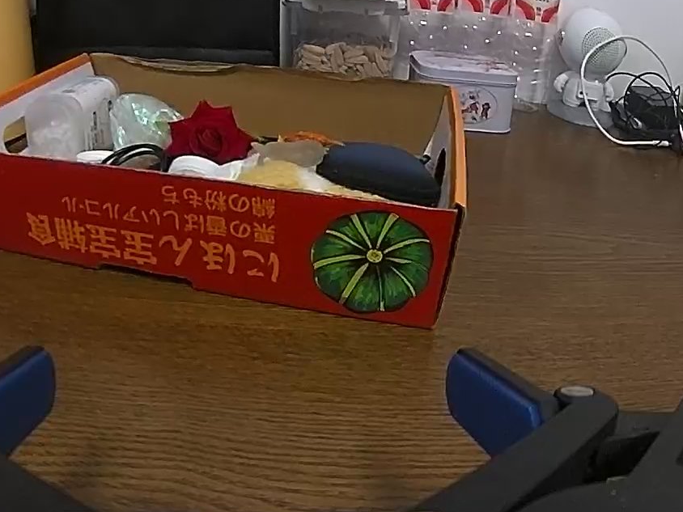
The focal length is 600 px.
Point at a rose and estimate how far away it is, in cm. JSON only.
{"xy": [209, 133], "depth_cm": 40.5}
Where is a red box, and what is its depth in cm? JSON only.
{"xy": [188, 230], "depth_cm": 30.6}
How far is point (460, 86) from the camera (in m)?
0.552
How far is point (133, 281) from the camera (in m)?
0.333
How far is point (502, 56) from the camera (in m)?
0.614
